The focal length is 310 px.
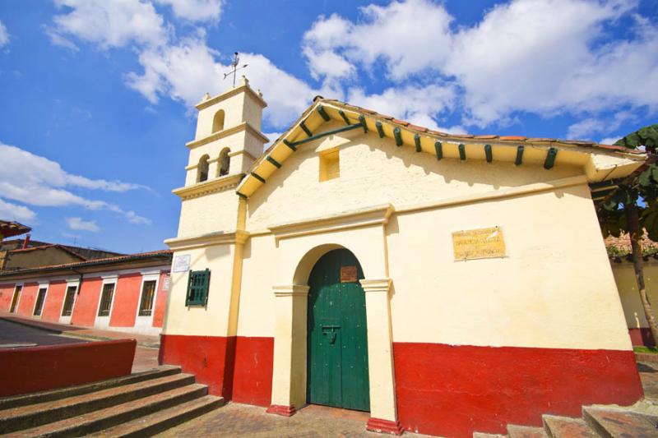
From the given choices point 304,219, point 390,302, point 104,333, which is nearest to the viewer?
point 390,302

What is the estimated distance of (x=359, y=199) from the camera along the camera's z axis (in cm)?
606

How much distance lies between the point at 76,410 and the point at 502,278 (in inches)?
265

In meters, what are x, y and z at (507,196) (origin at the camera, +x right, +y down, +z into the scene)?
(2.77, -0.35, 4.84)

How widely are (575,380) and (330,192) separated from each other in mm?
4745

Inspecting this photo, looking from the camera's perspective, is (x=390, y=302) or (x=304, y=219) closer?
(x=390, y=302)

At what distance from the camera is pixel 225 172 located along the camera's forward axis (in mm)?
8109

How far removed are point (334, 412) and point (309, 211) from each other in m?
3.80

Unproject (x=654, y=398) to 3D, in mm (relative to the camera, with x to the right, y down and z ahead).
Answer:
(4046, 2230, 3867)

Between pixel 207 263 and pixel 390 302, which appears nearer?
pixel 390 302

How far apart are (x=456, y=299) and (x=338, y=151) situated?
3.76m

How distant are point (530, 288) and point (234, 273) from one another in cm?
548

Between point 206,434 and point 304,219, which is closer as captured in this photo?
point 206,434

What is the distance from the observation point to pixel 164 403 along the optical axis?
556cm

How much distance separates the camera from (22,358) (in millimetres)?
4723

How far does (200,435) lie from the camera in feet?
15.6

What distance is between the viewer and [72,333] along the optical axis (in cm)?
1321

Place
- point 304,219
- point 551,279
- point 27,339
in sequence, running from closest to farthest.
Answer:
1. point 551,279
2. point 304,219
3. point 27,339

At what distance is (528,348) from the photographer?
4258mm

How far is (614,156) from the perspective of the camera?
13.4 ft

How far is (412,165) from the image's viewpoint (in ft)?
18.8

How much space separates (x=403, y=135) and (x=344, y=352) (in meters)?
4.22

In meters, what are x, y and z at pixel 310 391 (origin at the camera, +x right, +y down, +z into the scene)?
(-0.37, 3.41, 6.14)
